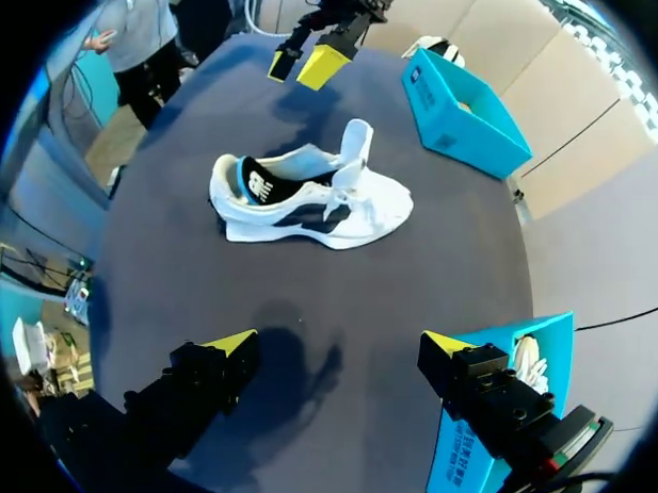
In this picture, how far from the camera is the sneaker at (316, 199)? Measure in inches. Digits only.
10
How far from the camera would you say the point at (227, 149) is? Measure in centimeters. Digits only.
35
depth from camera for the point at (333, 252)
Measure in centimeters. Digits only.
33
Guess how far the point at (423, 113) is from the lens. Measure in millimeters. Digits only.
444
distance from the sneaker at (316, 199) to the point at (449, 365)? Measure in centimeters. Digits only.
21
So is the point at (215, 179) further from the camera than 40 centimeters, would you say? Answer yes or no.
no
